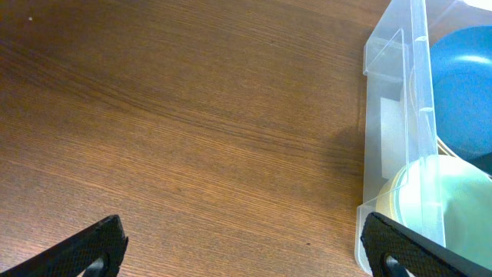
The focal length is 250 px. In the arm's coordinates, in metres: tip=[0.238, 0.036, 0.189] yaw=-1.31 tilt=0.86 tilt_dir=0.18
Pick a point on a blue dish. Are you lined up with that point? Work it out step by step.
Blue dish: at (462, 51)
Spot straight below the gripper: (228, 238)
Offset right in the picture ≈ 0.309 m
Offset up in the picture ≈ 0.242 m
Picture right, in the arm's axes = (cos(yaw), sin(yaw)) = (cos(-1.31), sin(-1.31)) = (0.258, -0.966)
Picture up, in the arm's axes = (-sin(yaw), cos(yaw)) = (0.966, 0.258)
Move = offset right × picture right + offset up × picture up = 0.309 × (0.258, -0.966) + 0.242 × (0.966, 0.258) = (0.313, -0.236) m
Goal = tip + move = (0.238, 0.036) + (0.313, -0.236) = (0.551, -0.200) m
Distance to move = √(0.313² + (-0.236)²) = 0.392 m
Lined up (within 0.02 m)? 0.392 ≥ 0.02, so no
